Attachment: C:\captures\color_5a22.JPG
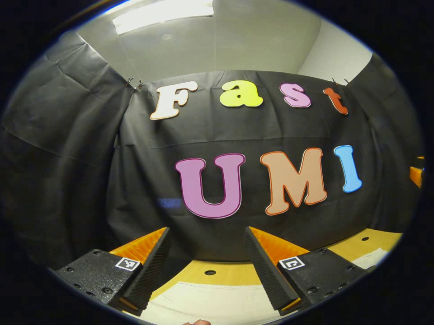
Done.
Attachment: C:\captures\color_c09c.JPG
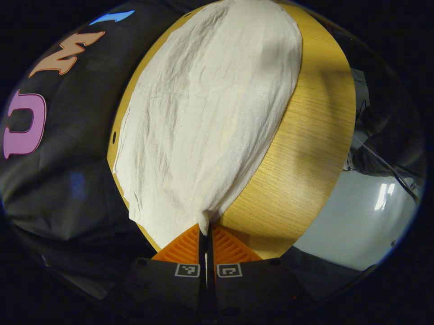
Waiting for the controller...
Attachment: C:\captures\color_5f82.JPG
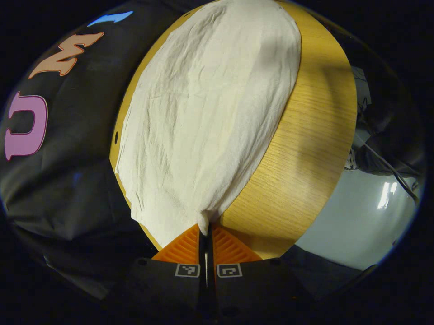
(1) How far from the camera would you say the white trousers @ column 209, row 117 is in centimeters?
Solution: 12.6
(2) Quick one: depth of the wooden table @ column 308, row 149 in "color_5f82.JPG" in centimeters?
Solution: 7.9
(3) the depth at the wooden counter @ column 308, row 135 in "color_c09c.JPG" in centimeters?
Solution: 8.0
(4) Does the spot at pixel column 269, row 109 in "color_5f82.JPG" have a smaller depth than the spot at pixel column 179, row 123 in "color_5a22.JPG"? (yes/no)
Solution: yes
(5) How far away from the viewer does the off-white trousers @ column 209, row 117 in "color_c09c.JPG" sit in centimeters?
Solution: 12.8
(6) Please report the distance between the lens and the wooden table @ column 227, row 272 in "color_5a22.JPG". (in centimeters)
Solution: 49.6
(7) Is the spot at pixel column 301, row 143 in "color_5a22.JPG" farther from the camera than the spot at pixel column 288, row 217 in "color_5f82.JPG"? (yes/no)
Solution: yes
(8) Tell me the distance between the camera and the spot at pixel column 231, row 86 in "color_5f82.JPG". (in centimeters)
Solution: 10.8
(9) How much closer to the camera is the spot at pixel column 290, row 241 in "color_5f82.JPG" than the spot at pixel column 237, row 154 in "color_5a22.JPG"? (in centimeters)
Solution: 52.9
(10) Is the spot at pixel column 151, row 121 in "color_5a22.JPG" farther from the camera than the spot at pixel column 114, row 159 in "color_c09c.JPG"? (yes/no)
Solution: yes
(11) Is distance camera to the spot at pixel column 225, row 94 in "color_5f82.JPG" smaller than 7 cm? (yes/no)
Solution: no
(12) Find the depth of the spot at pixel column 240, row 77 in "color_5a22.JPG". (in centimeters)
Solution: 73.4
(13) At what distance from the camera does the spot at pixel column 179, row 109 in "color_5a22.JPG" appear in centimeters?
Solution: 69.7
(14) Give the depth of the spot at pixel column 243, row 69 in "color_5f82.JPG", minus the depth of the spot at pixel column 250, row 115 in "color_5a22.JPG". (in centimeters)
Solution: -56.3
